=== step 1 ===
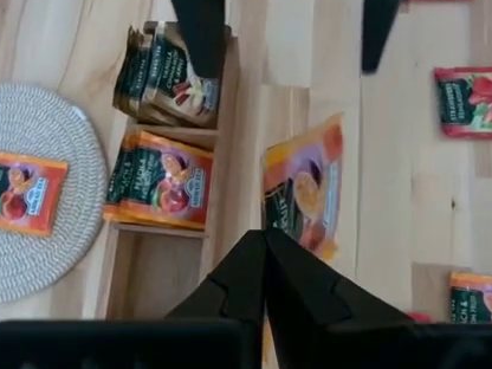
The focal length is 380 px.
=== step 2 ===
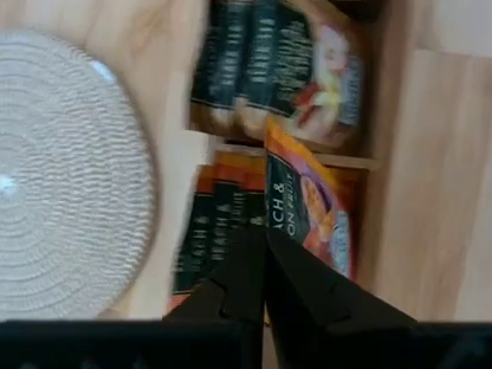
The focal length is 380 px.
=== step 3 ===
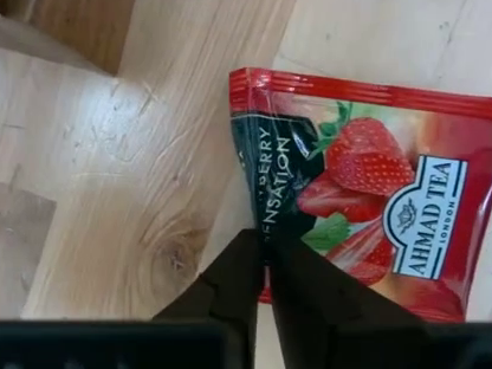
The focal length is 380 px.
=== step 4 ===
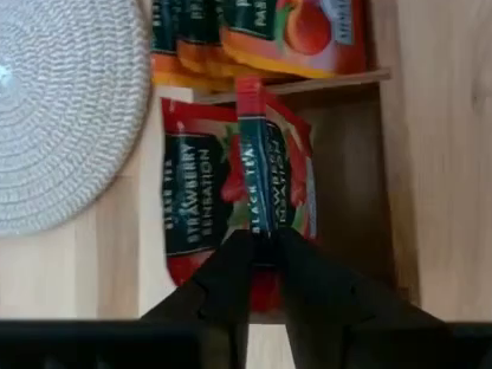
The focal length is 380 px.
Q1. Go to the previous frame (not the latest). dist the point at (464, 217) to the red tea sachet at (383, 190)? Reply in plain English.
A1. roughly 2.2 centimeters

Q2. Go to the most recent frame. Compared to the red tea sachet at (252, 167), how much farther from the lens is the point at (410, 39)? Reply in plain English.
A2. by 7.5 centimeters

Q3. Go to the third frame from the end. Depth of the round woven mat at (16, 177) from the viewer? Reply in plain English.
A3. Roughly 23.2 centimeters.

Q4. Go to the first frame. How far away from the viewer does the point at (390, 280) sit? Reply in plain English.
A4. It's roughly 30.7 centimeters from the lens.

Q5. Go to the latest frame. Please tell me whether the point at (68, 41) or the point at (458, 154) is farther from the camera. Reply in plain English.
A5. Probably the point at (68, 41).

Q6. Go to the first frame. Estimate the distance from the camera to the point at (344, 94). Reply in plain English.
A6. Looks like 34.2 centimeters.

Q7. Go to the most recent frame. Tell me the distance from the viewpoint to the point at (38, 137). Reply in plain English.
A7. Around 22.1 centimeters.

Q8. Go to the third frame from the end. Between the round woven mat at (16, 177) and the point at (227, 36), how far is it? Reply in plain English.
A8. Just about 17.0 centimeters.

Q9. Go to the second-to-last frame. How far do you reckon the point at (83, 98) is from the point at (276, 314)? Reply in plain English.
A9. Roughly 7.1 centimeters in a straight line.

